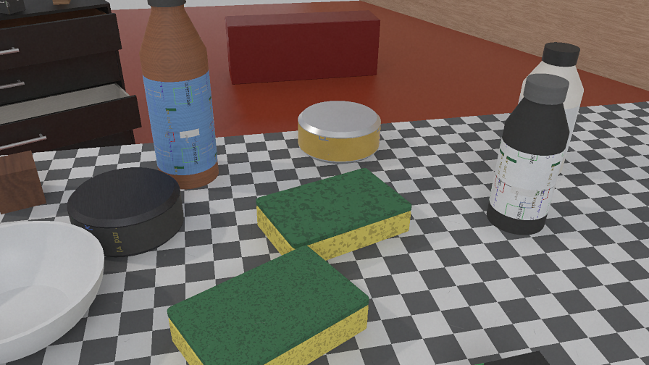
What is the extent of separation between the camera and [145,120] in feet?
8.904

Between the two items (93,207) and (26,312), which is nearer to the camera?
(26,312)

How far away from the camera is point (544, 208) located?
0.441m

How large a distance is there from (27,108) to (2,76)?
16.5 centimetres

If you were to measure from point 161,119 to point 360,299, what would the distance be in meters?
0.241

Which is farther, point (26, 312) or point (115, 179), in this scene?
point (115, 179)

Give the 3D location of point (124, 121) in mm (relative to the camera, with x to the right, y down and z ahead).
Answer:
(-711, -217, 1956)

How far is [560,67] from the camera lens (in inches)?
19.20

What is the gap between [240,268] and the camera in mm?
410

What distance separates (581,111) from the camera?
2.188 feet

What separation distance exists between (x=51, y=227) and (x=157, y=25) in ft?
0.571

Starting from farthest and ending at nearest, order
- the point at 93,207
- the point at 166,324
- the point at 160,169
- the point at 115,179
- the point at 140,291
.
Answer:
1. the point at 160,169
2. the point at 115,179
3. the point at 93,207
4. the point at 140,291
5. the point at 166,324

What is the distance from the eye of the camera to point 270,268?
0.367 m

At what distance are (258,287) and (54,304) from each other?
5.53 inches

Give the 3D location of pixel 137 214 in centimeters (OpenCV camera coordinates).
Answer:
(-13.8, 2.3, 40.7)

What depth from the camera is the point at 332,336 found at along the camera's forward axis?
336mm

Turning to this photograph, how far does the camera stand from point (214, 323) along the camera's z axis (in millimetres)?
324

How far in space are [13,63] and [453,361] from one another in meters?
1.815

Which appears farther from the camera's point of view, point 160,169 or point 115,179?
point 160,169

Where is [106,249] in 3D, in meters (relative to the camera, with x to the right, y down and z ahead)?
(-0.163, 0.050, 0.410)

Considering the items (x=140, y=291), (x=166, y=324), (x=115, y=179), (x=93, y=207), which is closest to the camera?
(x=166, y=324)

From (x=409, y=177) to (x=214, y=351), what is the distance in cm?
28.2

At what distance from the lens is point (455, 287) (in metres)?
0.395
